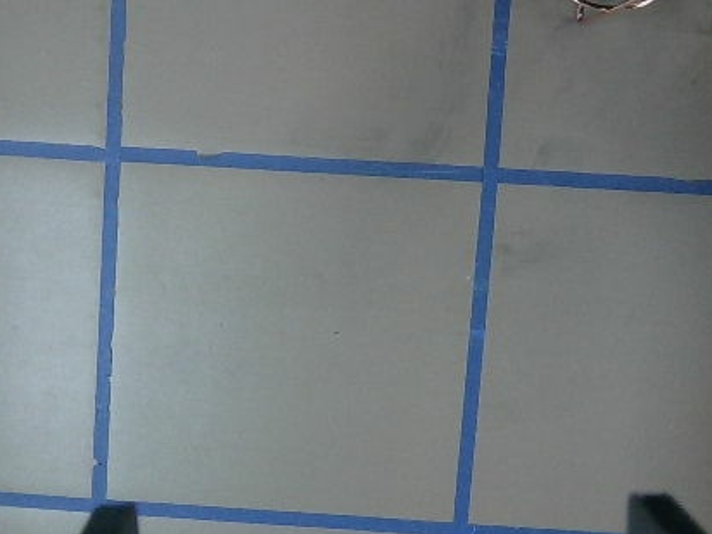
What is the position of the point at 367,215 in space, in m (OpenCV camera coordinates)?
(0.007, -0.034, 0.518)

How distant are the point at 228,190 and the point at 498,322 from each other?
0.20 m

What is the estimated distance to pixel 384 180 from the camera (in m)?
0.52

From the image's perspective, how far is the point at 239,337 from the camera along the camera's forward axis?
530 millimetres

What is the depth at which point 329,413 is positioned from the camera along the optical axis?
539 mm

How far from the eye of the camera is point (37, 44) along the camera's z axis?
0.50m

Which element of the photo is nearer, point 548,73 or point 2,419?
point 548,73

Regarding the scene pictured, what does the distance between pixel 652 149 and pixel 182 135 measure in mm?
302

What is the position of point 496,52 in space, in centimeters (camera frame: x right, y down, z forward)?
(8.9, -13.6, 50.3)

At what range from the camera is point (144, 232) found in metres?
0.52

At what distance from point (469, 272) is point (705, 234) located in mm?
154

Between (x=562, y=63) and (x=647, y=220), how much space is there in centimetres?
11.5

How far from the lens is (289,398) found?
537mm

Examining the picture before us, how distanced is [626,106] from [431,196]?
0.14 metres

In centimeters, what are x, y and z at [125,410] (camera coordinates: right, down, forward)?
(-15.5, 9.6, 53.7)

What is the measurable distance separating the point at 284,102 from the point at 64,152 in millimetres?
147

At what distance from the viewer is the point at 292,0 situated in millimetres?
496

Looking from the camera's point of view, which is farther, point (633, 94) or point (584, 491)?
point (584, 491)

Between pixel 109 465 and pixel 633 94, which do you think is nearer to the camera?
pixel 633 94

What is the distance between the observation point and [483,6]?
1.633 ft

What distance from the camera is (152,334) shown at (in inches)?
20.84
